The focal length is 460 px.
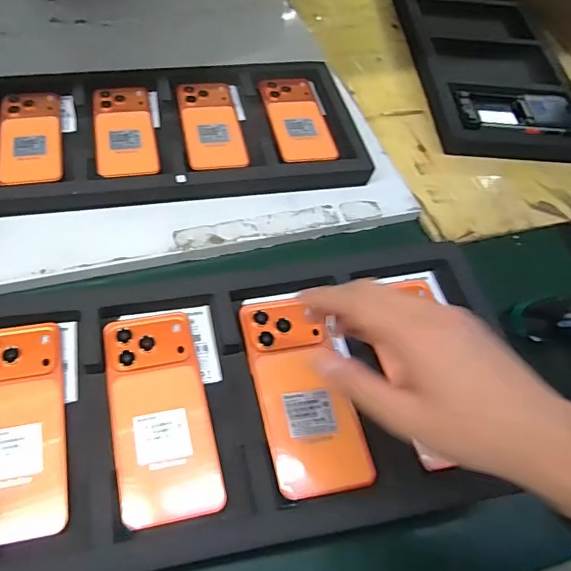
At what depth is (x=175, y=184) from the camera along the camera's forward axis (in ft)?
1.686

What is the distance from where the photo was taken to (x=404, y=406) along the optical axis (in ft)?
0.948

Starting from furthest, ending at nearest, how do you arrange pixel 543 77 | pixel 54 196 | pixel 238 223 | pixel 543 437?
pixel 543 77
pixel 238 223
pixel 54 196
pixel 543 437

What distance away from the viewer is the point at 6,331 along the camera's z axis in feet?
1.156

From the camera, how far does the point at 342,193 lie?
1.959ft

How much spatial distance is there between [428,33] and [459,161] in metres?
0.259

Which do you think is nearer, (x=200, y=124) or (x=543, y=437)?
(x=543, y=437)

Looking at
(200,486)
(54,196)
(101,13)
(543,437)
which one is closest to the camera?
(543,437)

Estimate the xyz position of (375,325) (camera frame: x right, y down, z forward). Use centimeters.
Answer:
(5.3, 2.5, 30.1)

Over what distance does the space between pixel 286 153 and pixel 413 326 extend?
366mm

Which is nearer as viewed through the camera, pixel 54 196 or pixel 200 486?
pixel 200 486

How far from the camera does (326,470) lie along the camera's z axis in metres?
0.368

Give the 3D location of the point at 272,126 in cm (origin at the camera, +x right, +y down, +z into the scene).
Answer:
(-2.1, -21.3, 61.1)

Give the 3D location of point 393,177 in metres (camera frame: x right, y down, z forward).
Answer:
(0.134, -0.141, 0.627)

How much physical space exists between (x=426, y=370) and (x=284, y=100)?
1.564ft

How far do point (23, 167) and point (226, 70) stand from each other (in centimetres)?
31.4

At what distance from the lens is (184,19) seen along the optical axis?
73.8 centimetres

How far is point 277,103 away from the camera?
632 millimetres

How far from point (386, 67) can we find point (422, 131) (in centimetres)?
14.7

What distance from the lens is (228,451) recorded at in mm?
359

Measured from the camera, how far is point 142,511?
1.053ft

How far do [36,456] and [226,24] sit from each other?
2.373 ft

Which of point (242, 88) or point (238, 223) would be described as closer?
point (238, 223)
